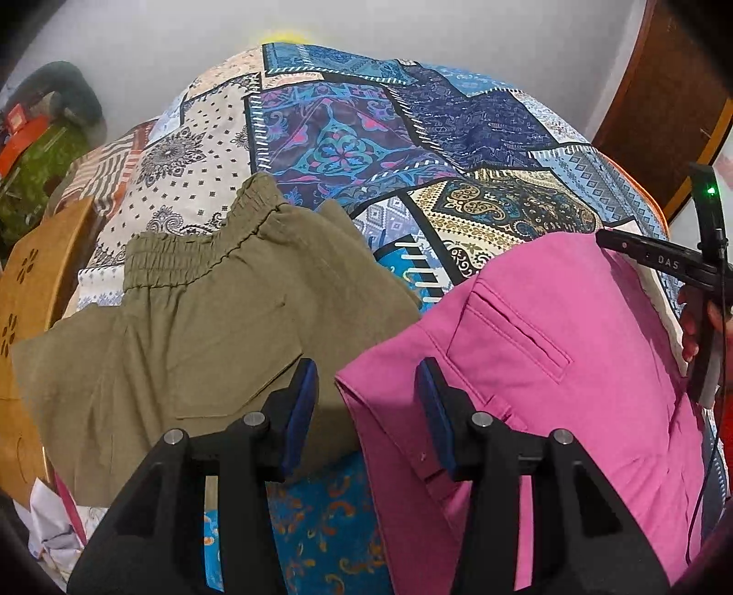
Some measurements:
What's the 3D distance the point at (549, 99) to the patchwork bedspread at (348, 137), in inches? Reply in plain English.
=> approx 71.2 in
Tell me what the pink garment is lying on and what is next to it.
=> The pink garment is on the patchwork cover, next to the olive green garment.
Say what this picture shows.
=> Two pieces of clothing, one olive green and one pink, lie on a patchwork-covered surface in front of a pair of black grippers.
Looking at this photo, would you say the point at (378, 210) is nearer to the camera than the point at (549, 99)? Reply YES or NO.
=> YES
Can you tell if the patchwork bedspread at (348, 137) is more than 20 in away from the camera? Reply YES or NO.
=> NO
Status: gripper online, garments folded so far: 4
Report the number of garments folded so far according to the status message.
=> 4 garments
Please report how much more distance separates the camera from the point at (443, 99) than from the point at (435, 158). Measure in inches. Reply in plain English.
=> About 3.7 in further away.
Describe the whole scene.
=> An olive garment with an elastic waistband and a pink garment are spread over a colourful patchwork cover, with black and blue gripper fingers in the foreground. A black device with a green light and part of a hand are at the right edge. Behind the cover are a pale wall and some brown wood, with a wooden panel with flower-like cut-outs on the left.
